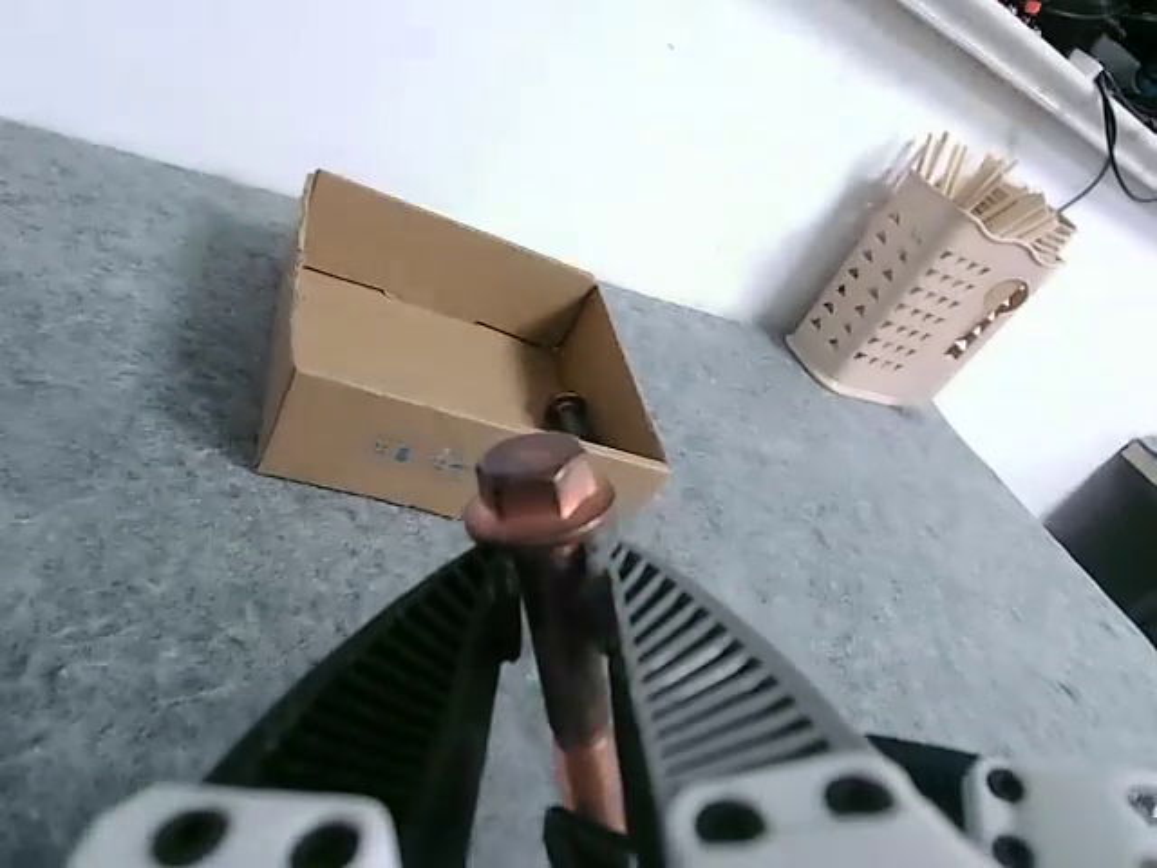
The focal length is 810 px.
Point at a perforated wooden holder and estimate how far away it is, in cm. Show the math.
Position in the image: (922, 292)
Edges: (856, 396), (979, 222)
Apparent span = √((979 - 856)² + (396 - 222)²) = 213 px
Actual span ≈ 15.6 cm
Depth = focal length × actual span / apparent span = 810 × 15.6 / 213 = 59.3 cm
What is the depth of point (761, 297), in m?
0.604
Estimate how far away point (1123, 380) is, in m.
0.795
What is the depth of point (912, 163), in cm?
56.4
